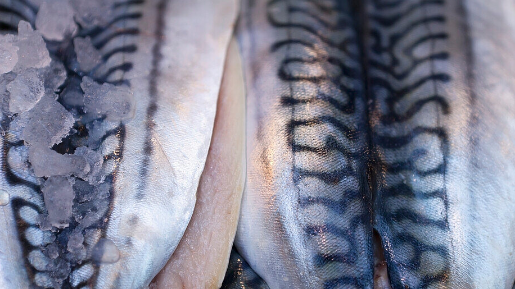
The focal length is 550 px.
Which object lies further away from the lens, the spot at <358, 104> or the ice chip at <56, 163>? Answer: spot at <358, 104>
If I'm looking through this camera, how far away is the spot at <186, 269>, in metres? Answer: 0.186
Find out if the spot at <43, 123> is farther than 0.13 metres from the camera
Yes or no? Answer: Yes.
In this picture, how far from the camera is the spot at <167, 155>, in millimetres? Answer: 186
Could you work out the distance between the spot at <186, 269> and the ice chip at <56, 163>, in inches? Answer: 2.2
